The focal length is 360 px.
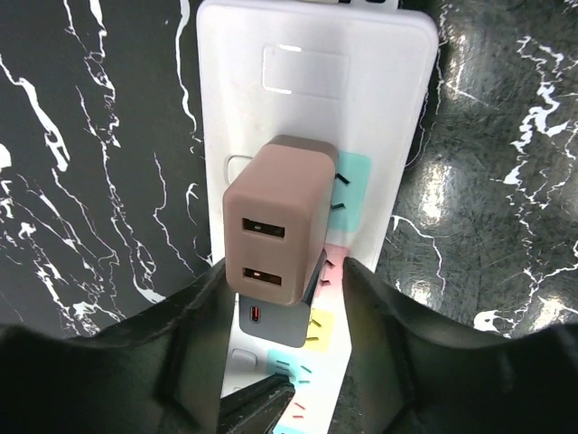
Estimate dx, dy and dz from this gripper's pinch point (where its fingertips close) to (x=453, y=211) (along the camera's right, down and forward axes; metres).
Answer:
(0.076, -0.024, 0.012)

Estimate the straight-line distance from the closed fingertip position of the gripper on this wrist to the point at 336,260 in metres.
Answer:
0.022

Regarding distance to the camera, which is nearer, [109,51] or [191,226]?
[109,51]

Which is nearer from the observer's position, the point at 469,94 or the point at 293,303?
the point at 293,303

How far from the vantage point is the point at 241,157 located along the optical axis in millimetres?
139

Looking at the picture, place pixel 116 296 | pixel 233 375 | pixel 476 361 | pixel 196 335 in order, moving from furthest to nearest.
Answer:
pixel 116 296 > pixel 233 375 > pixel 196 335 > pixel 476 361

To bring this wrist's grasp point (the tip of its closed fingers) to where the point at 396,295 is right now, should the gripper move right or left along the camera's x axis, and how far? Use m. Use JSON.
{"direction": "right", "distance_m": 0.031}

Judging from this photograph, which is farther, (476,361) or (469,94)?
(469,94)

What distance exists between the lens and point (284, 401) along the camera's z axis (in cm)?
20.4

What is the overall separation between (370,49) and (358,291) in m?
0.076

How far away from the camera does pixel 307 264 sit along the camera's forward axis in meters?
0.108

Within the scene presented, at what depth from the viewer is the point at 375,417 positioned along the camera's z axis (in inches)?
3.53

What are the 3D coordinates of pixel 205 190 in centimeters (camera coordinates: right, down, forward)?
(-4.7, -1.6, 19.1)

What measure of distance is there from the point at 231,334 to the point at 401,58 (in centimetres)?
16.5

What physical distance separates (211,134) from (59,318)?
0.270 m

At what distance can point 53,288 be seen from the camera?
0.283 metres

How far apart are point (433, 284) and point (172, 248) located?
0.155 metres

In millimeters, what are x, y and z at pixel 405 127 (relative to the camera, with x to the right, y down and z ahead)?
(39, -32, 121)

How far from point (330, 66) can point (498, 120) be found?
0.072 meters

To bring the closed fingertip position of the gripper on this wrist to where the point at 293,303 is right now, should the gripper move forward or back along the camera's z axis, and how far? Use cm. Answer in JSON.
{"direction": "back", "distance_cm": 3.9}

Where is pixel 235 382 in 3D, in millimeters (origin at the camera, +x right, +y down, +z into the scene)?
(-38, 106, 230)

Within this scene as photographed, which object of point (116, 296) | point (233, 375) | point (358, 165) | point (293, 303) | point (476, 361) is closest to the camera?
point (476, 361)

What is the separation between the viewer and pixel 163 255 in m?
0.227

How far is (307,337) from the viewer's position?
0.188 m

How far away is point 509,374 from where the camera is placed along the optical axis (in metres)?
0.039

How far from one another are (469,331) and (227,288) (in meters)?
0.077

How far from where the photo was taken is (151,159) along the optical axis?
0.619 feet
